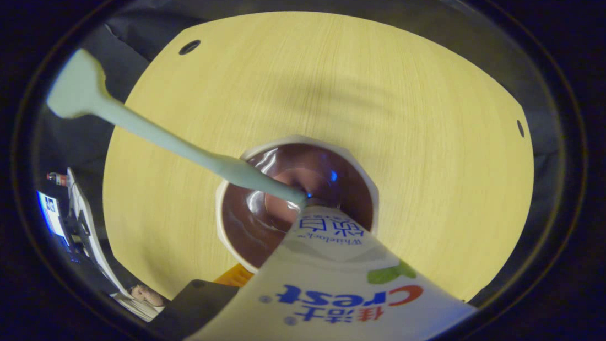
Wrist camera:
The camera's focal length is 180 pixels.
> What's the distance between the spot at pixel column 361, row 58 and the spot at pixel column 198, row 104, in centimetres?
approximately 25.3 cm
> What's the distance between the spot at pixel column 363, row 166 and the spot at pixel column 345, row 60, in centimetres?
approximately 17.5 cm
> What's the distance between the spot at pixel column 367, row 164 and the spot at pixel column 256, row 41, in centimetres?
approximately 28.4 cm
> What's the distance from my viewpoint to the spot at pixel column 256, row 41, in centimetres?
approximately 21.3 cm
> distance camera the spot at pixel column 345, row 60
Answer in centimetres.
approximately 20.3 cm
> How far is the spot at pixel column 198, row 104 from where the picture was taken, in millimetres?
approximately 204 mm
